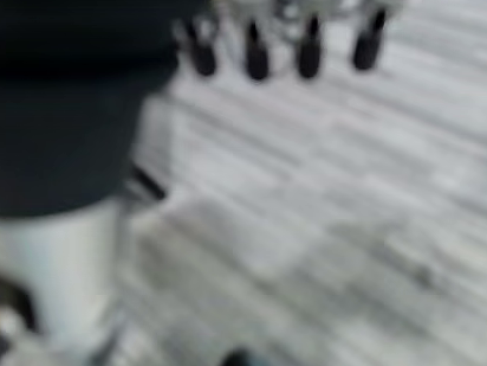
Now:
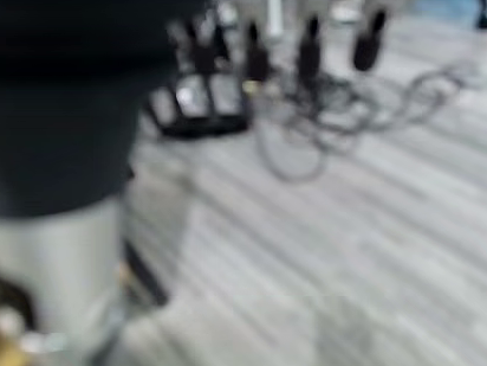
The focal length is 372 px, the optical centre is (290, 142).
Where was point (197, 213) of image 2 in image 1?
[182, 122]
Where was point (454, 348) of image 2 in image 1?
[416, 195]
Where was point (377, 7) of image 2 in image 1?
on the gripper
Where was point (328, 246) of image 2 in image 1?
[303, 131]
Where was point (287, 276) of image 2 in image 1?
[269, 161]
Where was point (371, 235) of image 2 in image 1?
[342, 115]
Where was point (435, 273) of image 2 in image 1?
[400, 138]
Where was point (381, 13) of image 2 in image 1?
on the gripper
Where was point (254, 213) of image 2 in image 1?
[232, 113]
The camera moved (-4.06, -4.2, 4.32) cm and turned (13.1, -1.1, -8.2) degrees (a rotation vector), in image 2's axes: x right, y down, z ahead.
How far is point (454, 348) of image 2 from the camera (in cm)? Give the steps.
Match in image 1: (416, 195)
Lens distortion: small
Without the rotation = (416, 195) rotated by (-13.1, 1.1, 8.2) degrees = (417, 307)
Disparity in y = 307 - 348 = -41 px
Pixels from centre = 307 - 142 = 165 px
Depth = (focal length * move down - pixels from centre * move ahead) / disparity = (372 * (-4.2) - 165 * 4.32) / (-41) = (-1562.4 - 712.8) / (-41) = -2275.2 / (-41) = 55.5 cm
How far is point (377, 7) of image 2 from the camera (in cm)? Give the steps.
Match in image 1: it moves with the camera, so can't triangulate
Depth: about 17.0 cm
